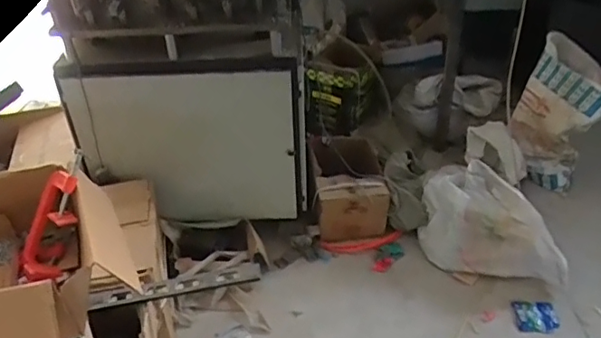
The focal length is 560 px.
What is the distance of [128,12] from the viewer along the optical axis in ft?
5.059

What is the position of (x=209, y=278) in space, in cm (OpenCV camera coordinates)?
(-23.3, 28.2, 142.3)

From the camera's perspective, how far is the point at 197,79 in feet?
5.259

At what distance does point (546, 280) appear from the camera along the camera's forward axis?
1.764 metres

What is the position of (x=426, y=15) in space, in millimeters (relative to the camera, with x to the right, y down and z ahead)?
(532, -646, 2340)

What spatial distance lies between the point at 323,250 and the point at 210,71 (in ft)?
2.500

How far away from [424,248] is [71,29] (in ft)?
4.407

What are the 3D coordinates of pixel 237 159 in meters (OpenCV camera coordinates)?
(-0.204, -0.031, 1.802)

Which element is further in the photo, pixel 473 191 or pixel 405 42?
pixel 405 42

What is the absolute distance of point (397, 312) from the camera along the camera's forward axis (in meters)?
1.807

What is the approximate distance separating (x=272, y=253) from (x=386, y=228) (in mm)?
432

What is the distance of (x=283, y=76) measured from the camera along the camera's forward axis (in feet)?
5.233

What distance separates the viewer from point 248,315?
1.797 metres

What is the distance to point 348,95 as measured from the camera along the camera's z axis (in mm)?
2274

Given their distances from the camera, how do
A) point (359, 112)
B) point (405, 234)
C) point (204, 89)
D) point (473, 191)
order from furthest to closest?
1. point (359, 112)
2. point (405, 234)
3. point (473, 191)
4. point (204, 89)

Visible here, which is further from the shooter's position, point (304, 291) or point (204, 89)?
point (304, 291)

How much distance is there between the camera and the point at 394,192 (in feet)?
6.539

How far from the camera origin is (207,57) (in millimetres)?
1601

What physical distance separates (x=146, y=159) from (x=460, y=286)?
1.112 metres

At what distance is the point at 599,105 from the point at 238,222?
1265mm

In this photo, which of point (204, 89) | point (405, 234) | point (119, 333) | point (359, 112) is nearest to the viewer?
point (119, 333)

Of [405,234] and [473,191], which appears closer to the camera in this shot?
[473,191]

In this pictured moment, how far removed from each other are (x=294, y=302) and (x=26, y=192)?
2.989 ft
